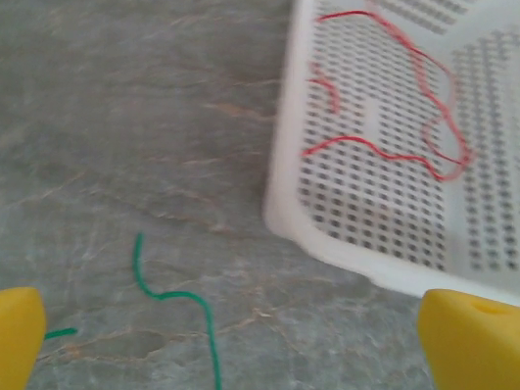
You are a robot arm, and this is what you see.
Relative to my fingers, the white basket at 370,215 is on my right.
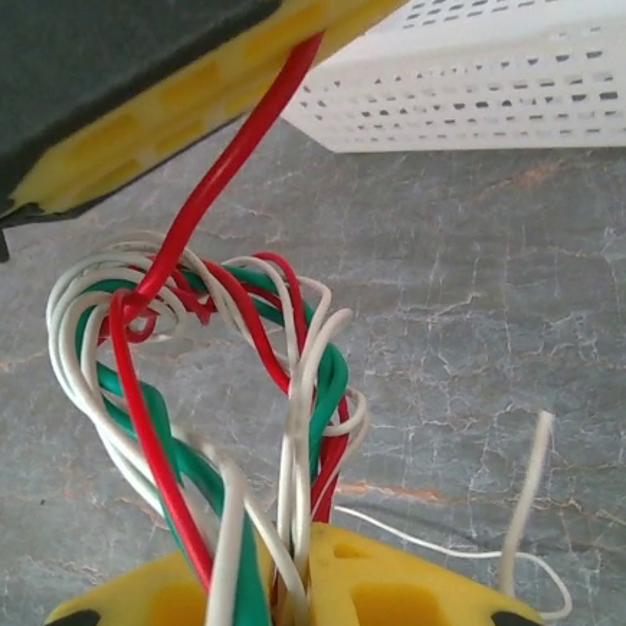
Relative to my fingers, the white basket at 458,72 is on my right.
